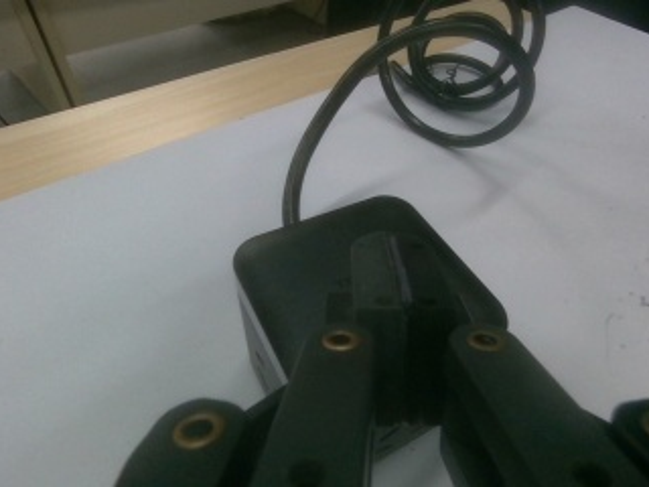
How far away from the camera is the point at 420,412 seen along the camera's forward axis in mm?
80

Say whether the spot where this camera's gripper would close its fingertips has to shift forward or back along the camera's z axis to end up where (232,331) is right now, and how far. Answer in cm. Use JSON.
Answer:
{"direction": "forward", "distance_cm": 5.9}

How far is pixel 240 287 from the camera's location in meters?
0.12

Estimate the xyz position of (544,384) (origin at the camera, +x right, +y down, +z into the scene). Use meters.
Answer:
(0.031, 0.020, 0.061)

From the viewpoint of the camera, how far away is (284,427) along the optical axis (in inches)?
2.18

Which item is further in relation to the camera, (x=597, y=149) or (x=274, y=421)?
(x=597, y=149)

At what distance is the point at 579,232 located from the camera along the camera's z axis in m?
0.22

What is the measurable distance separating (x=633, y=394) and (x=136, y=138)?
0.971 feet

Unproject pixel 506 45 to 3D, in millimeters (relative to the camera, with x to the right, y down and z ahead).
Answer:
(75, -81, 177)

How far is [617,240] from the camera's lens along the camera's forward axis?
21.4 centimetres

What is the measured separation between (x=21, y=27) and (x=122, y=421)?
1.33 metres

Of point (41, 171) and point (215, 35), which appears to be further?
point (215, 35)

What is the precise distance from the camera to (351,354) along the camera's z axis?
69 millimetres

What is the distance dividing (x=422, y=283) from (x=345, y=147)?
18.0 centimetres

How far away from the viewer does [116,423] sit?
0.484 feet

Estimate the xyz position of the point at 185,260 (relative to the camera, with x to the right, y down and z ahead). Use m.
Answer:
(-0.060, 0.007, 0.194)

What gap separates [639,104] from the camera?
30.9 centimetres

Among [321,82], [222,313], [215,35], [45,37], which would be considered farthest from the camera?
[215,35]

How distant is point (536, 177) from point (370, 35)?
237 mm

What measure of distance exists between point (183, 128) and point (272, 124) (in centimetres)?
7.0

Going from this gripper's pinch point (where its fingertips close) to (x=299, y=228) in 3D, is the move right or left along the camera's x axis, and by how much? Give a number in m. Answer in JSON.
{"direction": "left", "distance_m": 0.022}

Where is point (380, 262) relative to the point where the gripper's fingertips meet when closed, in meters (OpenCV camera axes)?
(-0.003, -0.004, -0.021)

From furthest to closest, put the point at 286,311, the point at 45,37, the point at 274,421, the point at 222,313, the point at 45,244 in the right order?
the point at 45,37 → the point at 45,244 → the point at 222,313 → the point at 286,311 → the point at 274,421

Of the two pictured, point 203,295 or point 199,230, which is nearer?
point 203,295

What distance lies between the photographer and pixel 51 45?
1188 mm

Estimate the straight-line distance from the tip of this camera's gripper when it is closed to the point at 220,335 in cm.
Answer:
8.4

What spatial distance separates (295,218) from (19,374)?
0.368 ft
